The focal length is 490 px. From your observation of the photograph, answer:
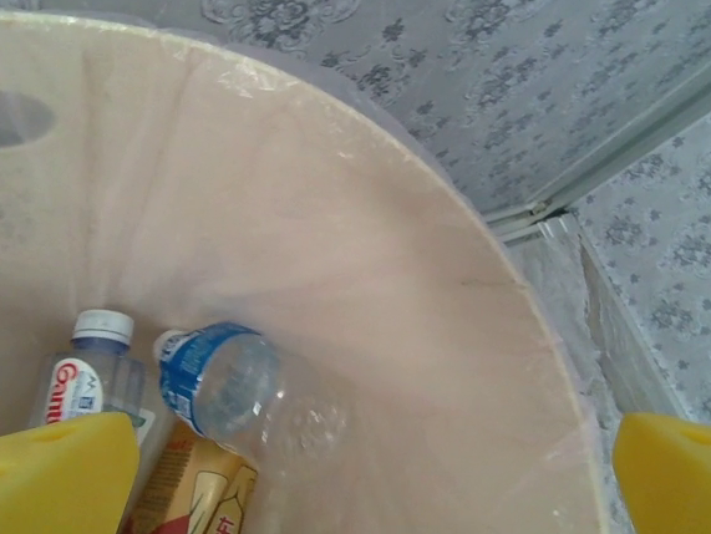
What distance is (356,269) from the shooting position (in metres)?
0.197

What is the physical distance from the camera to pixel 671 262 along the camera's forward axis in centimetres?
56.1

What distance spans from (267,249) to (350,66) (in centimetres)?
10.4

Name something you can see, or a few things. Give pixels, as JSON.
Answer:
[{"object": "white-capped bottle", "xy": [94, 375]}, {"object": "blue-labelled bottle", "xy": [226, 382]}]

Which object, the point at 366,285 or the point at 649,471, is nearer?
the point at 649,471

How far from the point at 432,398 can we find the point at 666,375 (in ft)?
1.768

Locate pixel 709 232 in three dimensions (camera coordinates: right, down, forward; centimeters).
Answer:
(38.6, -3.8, 51.9)

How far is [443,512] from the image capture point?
0.197m

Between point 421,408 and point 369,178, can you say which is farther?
point 421,408

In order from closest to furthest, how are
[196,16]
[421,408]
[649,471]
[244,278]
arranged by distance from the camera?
1. [649,471]
2. [196,16]
3. [421,408]
4. [244,278]

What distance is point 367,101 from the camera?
275 millimetres

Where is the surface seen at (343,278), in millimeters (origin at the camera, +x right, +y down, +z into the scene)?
(-5, 5, 204)

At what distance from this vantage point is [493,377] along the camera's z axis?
17.6 centimetres

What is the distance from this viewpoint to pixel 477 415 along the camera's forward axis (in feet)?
0.606

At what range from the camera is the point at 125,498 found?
93 millimetres

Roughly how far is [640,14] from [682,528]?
33.7 centimetres

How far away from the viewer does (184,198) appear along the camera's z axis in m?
0.192

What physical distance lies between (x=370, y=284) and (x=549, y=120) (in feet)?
0.996
